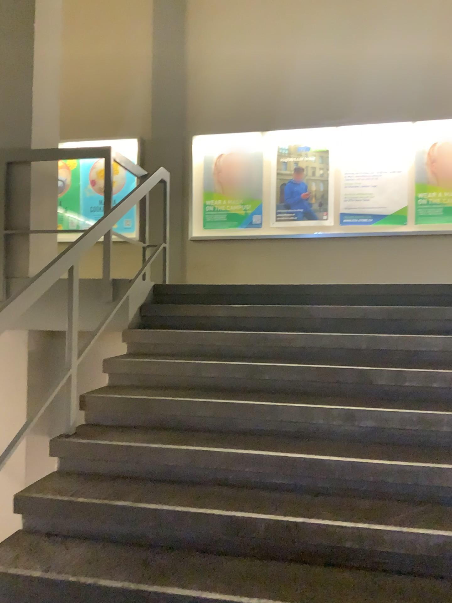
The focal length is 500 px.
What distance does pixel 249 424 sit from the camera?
98.4 inches

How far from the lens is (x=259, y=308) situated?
3.44 metres

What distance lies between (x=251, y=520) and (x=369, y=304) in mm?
1875

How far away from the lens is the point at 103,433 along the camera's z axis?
2.57 metres

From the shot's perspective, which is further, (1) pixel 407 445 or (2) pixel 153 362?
(2) pixel 153 362

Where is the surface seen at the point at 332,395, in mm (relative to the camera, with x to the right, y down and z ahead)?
(555, 523, 2607)

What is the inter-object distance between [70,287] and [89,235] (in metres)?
0.65

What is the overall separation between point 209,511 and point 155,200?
258 cm

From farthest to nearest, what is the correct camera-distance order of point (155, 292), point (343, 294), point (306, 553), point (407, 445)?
1. point (155, 292)
2. point (343, 294)
3. point (407, 445)
4. point (306, 553)

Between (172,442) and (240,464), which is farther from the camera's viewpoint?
(172,442)

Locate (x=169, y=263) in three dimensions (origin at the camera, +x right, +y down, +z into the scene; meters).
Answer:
(-0.45, -0.25, 4.08)

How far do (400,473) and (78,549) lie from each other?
136cm

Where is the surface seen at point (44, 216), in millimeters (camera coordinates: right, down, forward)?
(-1323, -573, 3686)

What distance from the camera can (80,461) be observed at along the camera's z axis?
238cm

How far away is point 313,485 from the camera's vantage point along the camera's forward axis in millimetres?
2160

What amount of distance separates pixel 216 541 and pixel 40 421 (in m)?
1.97

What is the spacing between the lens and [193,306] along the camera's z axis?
359 centimetres

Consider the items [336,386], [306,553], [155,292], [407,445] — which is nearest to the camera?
[306,553]

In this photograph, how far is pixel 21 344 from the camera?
3.51m

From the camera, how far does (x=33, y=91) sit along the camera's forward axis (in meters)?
3.63

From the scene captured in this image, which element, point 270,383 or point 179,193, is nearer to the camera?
point 270,383

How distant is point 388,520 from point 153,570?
91cm

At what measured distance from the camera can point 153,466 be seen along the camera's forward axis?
7.60 feet
